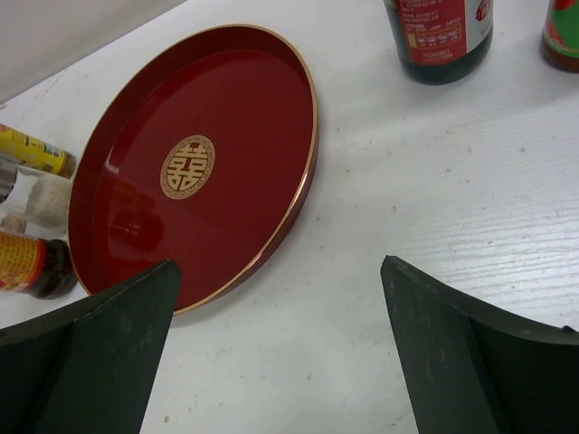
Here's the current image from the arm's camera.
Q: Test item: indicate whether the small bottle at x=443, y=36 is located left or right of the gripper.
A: right
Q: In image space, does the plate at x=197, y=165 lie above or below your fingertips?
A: above
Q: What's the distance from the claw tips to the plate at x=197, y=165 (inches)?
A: 9.1
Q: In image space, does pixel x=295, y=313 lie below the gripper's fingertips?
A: yes
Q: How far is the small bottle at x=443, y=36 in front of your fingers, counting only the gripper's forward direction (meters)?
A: 0.149
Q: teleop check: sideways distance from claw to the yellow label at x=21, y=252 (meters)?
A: left by 0.255
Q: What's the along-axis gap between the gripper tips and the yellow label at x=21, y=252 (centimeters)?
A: 11.6
